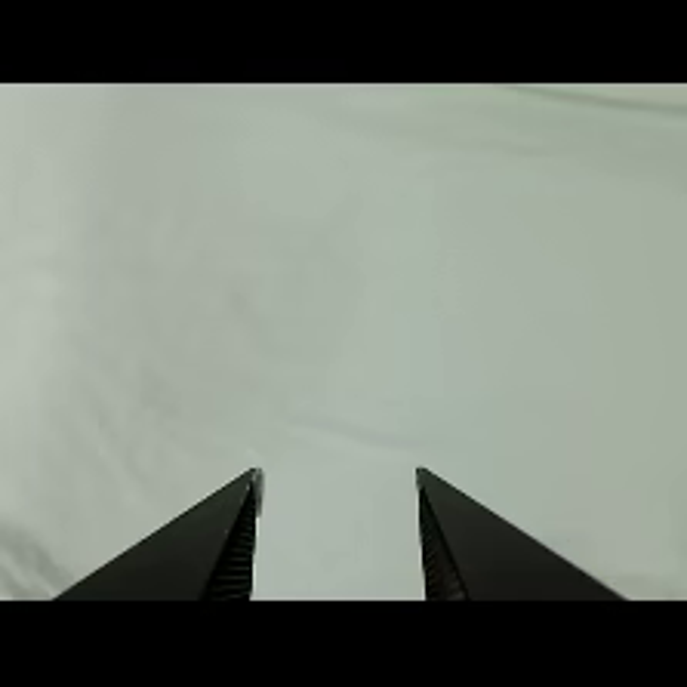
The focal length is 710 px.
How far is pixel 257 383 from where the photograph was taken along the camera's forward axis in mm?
389

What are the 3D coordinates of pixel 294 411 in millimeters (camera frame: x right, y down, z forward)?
(-27, 37, 383)

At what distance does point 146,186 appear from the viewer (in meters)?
0.411

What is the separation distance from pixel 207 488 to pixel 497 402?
0.169 metres

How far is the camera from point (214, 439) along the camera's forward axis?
0.396 m

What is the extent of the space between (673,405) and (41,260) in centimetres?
36.3

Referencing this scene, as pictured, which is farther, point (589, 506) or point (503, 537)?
point (589, 506)

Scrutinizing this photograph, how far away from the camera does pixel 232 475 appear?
392 millimetres

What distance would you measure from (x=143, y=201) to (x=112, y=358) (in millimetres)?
95

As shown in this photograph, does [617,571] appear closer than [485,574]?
No

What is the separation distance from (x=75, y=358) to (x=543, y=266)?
278 mm

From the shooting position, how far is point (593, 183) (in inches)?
13.10

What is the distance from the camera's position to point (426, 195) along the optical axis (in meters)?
0.360

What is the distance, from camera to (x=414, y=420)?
0.361m

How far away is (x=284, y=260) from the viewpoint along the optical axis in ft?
1.254

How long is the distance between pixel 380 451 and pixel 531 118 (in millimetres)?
176

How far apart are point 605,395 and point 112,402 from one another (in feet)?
0.898

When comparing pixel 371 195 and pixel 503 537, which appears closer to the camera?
pixel 503 537

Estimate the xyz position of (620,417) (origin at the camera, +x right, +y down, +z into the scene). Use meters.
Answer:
(0.126, 0.034, 0.329)

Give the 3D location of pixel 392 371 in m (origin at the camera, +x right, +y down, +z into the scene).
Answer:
(0.025, 0.014, 0.366)

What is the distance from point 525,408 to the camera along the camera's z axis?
1.126 ft
